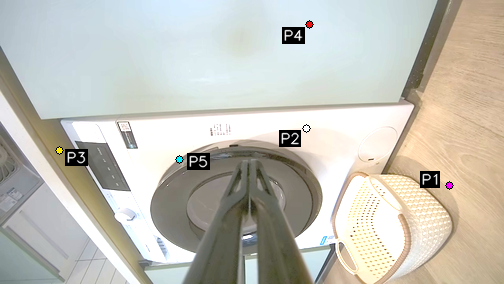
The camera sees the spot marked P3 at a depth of 397 mm.
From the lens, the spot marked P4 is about 336 mm away.
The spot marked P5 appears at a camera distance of 449 mm.
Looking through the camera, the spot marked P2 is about 448 mm away.
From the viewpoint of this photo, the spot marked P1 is 410 mm away.
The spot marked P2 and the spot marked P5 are 305 mm apart.
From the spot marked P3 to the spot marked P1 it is 862 mm.
